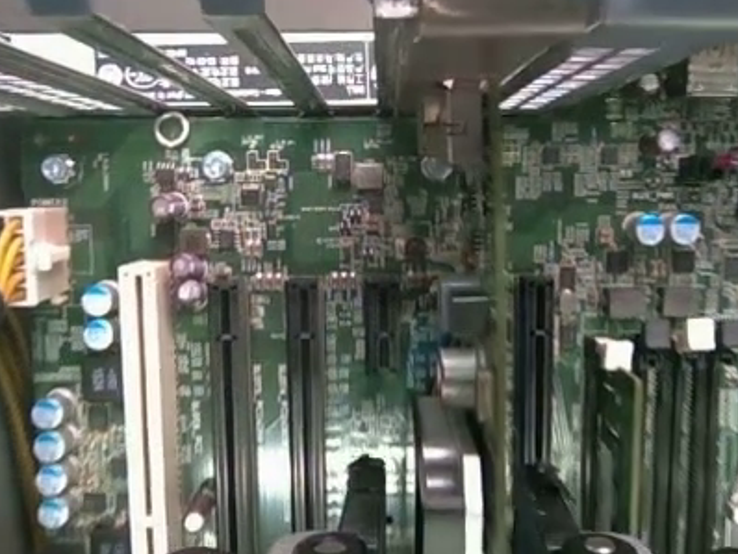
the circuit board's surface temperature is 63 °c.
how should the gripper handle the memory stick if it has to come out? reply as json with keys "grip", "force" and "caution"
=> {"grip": "hold it by the edges of the board", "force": "gentle, pulling straight out of the slot", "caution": "power off first, open the latches and avoid touching the contacts or chips"}
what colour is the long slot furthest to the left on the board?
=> white or cream
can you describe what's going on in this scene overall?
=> it's a close view inside a computer, with a circuit board full of slots, capacitors and small chips. a card stands upright near the middle, and there are slotted metal openings along the top. dark gripper parts poke in from the bottom edge.
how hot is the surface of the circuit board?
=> the circuit board's surface is at 63 °c.
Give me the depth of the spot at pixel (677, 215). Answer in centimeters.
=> about 18.7 cm
